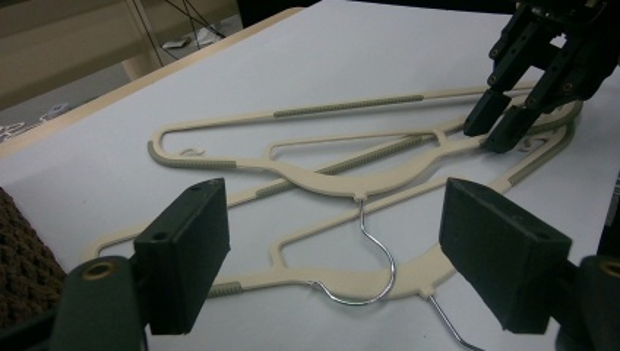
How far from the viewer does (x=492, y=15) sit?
47.2 centimetres

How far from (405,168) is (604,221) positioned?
13.1cm

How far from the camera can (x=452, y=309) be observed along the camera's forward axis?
0.176 meters

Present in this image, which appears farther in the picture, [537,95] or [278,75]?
[278,75]

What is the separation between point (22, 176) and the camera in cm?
31.9

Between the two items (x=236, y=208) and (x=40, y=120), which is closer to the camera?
(x=236, y=208)

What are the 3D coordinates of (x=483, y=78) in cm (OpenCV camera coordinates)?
(19.2, -10.8, 35.0)

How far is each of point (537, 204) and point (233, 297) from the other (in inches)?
8.50

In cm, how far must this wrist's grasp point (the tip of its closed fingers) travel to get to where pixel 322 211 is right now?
12.8

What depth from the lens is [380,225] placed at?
0.224 m

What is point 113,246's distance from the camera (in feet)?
0.784

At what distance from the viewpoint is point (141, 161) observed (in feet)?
1.027

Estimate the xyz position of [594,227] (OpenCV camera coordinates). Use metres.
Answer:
(0.182, 0.033, 0.202)

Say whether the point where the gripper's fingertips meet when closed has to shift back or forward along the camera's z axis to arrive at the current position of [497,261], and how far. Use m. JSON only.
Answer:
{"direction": "back", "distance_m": 0.037}

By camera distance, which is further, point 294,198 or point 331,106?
point 331,106

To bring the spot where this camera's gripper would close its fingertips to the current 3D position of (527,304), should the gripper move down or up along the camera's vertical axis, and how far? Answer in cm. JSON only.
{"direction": "down", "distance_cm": 2.1}

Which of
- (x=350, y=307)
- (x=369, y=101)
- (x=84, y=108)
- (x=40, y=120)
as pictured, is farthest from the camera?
(x=40, y=120)

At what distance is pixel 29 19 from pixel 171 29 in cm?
50.8

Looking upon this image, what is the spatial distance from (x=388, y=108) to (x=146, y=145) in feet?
0.836

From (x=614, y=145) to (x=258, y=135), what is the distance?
305 millimetres

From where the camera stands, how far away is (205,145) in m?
0.320

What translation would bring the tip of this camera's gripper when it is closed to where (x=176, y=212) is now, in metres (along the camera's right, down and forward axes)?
(-0.043, 0.002, -0.035)

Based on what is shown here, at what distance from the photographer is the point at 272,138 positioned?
12.41 inches

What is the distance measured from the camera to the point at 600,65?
0.199 metres

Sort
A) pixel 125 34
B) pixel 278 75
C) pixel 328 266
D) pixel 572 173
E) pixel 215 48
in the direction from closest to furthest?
pixel 328 266, pixel 572 173, pixel 278 75, pixel 215 48, pixel 125 34

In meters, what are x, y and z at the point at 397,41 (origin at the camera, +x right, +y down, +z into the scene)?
(0.121, -0.188, 0.443)

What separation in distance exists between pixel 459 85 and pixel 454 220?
0.301m
